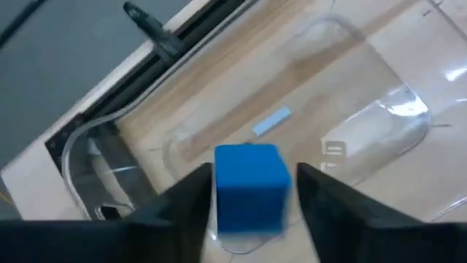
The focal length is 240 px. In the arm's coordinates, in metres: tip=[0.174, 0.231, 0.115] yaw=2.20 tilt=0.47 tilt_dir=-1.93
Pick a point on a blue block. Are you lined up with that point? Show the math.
Blue block: at (253, 183)
Where the gripper would land: (257, 174)
Error right in the image ≈ 0.001 m
Error up in the image ≈ -0.001 m
Image right, in the arm's axes = (cos(yaw), sin(yaw)) = (cos(2.20), sin(2.20)) = (-0.589, 0.808)
Image up, in the arm's axes = (-sin(yaw), cos(yaw)) = (-0.808, -0.589)
Move = error right · image right + error up · image up = 0.001 · (-0.589, 0.808) + (-0.001) · (-0.808, -0.589) = (0.000, 0.001) m
Goal = tip + move = (0.174, 0.231) + (0.000, 0.001) = (0.174, 0.232) m
Distance to move = √(0.000² + 0.001²) = 0.001 m
Lined up (within 0.02 m)? 0.001 < 0.02, so yes
